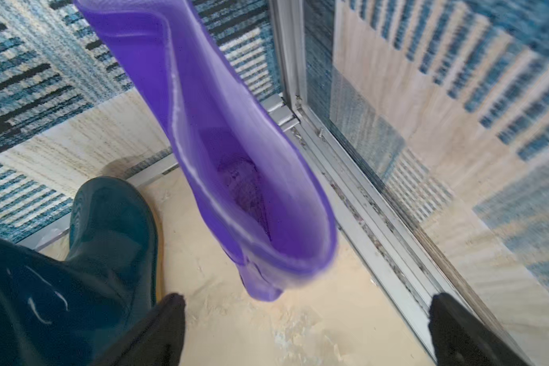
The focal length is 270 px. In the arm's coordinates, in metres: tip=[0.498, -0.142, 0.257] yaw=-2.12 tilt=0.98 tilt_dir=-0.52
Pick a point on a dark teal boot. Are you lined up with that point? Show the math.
Dark teal boot: pixel (26, 315)
Spot straight below the gripper: (317, 321)
Gap right in the image: about -0.185 m
Gap up in the image: about -0.001 m
Image right, in the arm's axes = (cos(yaw), sin(yaw)) = (cos(-2.12), sin(-2.12)) = (-0.522, -0.853)
Image up, in the arm's axes = (-sin(yaw), cos(yaw)) = (0.853, -0.522)
Move = gap right * image right + gap up * image up = -0.185 * (-0.522, -0.853) + (-0.001) * (0.853, -0.522) = (0.096, 0.158) m
Goal = tip + move = (0.498, -0.142) + (0.096, 0.158) = (0.594, 0.016) m
Distance to move = sqrt(0.096^2 + 0.158^2) = 0.185 m
Lined up (within 0.02 m)? 0.185 >= 0.02, so no
